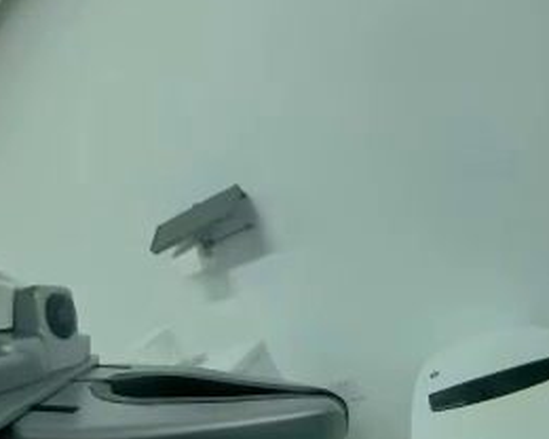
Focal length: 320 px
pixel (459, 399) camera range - 448 mm
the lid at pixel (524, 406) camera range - 356 mm
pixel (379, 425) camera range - 768 mm
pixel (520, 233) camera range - 568 mm
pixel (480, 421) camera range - 391 mm
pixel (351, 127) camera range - 732 mm
